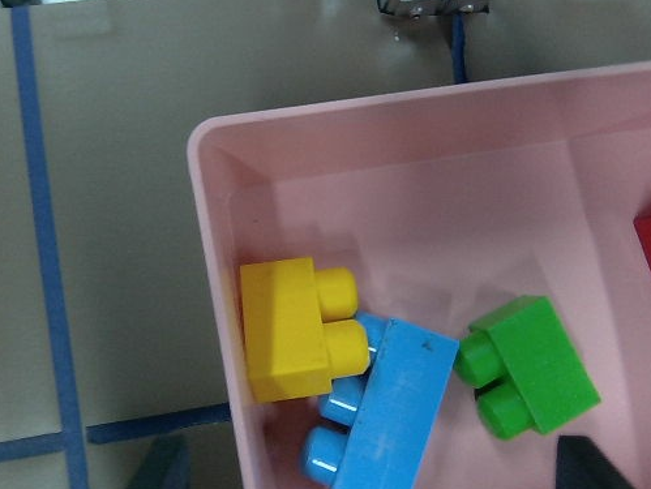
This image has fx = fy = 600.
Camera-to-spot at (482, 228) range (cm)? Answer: 35 centimeters
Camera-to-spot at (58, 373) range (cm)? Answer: 32 centimeters
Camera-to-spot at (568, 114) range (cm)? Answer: 31 centimeters
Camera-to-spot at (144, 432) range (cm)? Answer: 32 centimeters
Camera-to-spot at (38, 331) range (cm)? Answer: 32 centimeters
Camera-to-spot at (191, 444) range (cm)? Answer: 33 centimeters
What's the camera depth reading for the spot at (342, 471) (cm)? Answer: 30 centimeters
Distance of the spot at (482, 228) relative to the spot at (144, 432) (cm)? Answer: 22 centimeters
